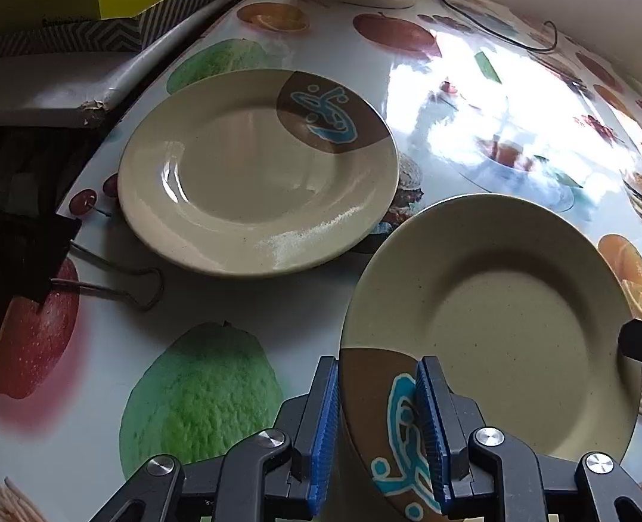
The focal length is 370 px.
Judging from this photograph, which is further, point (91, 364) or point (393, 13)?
point (393, 13)

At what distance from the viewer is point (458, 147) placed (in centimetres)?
22.7

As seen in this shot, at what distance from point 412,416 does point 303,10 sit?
1.203 feet

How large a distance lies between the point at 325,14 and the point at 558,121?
251 mm

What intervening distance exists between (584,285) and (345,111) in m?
0.162

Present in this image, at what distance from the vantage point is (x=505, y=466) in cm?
6.1

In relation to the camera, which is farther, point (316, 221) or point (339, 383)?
point (316, 221)

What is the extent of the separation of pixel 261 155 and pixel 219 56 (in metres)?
0.126

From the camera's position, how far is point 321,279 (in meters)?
0.170

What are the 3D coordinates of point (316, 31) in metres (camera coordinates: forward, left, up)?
(0.285, 0.011, 0.205)

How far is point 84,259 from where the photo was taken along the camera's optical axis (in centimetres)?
16.2

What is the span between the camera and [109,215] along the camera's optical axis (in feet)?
0.576

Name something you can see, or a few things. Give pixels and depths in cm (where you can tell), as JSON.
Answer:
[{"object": "binder clip", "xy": [50, 257]}, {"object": "beige plate", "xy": [509, 323], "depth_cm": 13.6}]

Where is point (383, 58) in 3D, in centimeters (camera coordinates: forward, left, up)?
(27.2, -4.7, 17.1)

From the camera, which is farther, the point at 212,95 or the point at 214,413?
the point at 212,95

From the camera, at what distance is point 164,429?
0.427 feet

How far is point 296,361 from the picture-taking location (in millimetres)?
151

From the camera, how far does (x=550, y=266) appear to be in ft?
0.470
